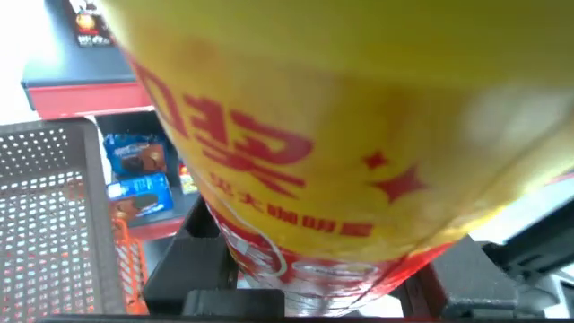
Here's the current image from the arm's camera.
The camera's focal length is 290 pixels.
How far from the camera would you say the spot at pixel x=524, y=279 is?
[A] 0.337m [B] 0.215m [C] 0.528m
A

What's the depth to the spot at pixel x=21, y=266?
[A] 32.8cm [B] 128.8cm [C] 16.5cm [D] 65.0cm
A

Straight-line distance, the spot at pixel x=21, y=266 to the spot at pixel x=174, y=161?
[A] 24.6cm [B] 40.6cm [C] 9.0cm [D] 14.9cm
B

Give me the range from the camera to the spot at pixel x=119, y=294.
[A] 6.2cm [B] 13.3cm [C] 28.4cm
C

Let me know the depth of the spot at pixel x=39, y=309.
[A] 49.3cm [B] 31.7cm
B

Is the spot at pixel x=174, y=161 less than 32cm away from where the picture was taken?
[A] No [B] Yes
A

